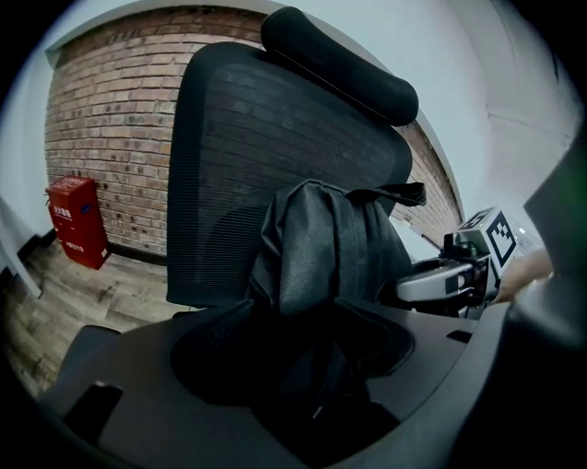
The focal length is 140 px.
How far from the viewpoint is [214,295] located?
0.24 metres

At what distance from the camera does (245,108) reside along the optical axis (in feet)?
0.52

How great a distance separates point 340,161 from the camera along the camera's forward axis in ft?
0.79

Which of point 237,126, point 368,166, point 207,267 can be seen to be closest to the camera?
point 237,126

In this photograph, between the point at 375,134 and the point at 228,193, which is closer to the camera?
the point at 228,193

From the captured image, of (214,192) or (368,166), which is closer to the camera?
(214,192)

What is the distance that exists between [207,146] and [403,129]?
1.06m

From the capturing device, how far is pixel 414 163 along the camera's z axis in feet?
2.52

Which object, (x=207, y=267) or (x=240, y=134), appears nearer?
(x=240, y=134)

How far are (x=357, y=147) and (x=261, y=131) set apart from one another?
18.7 centimetres

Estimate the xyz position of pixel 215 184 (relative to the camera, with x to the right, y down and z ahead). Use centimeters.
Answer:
(-11.9, -7.6, 18.9)

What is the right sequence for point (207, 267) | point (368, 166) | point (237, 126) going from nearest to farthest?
point (237, 126) < point (207, 267) < point (368, 166)

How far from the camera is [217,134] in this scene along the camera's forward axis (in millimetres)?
162

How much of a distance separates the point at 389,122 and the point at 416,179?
102.0 centimetres

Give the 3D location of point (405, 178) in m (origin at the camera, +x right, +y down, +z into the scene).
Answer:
(0.297, -0.148, 0.294)

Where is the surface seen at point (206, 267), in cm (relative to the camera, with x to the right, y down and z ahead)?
(-15.5, 6.0, 22.3)

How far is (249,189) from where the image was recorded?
211mm

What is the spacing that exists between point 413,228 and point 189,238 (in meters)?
1.69

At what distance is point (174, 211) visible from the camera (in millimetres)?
171

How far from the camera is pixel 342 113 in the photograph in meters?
0.20

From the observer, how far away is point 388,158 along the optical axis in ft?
0.88

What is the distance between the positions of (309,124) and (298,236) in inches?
8.38

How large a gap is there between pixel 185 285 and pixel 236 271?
0.10m
